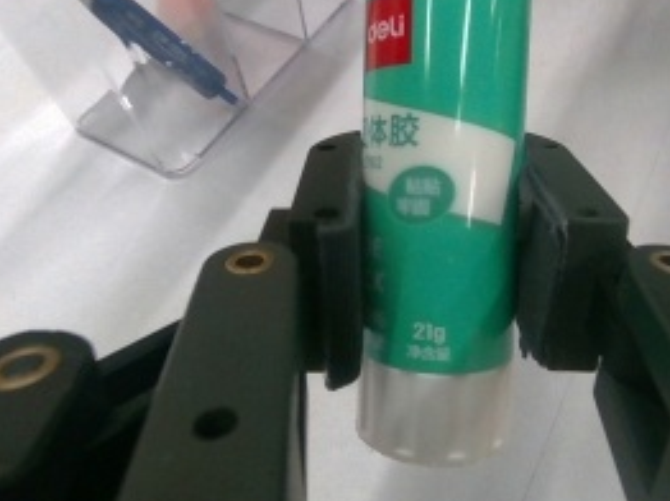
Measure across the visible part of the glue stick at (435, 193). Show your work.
Actual size ≈ 2.6 cm
Edge pixels: (367, 192), (516, 196)
Apparent size = √((516 - 367)² + (196 - 192)²) = 149 px
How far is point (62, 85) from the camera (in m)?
0.190
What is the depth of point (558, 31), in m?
0.241
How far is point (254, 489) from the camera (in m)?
0.047
